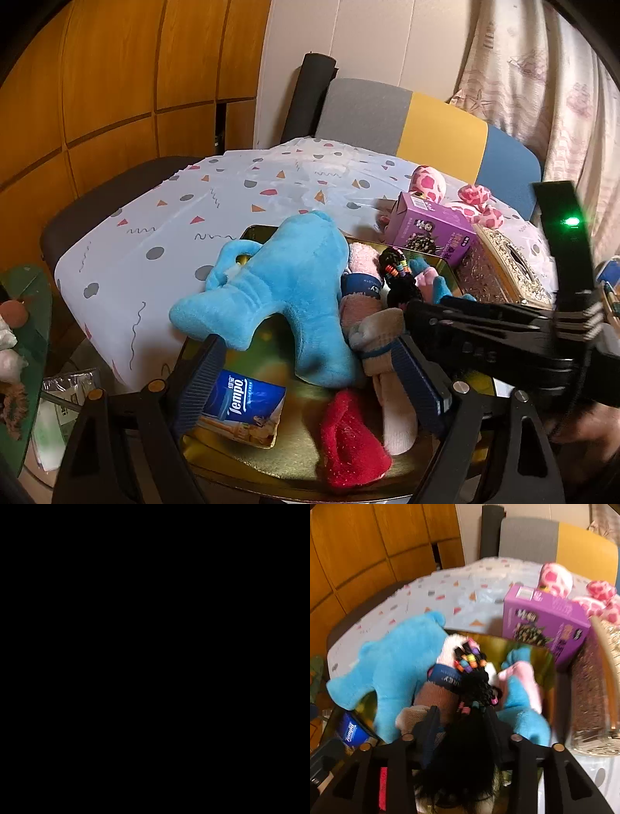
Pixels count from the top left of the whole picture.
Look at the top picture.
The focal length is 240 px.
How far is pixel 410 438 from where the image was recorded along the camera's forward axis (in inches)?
5.69

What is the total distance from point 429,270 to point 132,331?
1.151 ft

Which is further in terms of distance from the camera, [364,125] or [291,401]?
[364,125]

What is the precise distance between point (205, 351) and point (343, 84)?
117.4 cm

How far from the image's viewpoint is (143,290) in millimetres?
253

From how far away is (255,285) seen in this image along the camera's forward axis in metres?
0.18

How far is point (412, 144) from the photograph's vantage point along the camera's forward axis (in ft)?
2.72

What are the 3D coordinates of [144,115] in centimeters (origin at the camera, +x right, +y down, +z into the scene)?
(-59.3, -56.1, 56.7)

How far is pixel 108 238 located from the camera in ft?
1.03

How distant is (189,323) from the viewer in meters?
0.15

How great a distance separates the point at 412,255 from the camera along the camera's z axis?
0.30 metres

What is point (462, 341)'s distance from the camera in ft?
0.33

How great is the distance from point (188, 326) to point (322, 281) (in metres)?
0.11

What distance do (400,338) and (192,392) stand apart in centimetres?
9.3

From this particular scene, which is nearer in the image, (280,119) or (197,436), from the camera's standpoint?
(197,436)

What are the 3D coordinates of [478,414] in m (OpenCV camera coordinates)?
(0.055, 0.046, 0.051)

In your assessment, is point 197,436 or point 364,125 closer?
point 197,436

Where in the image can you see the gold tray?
[272, 458]
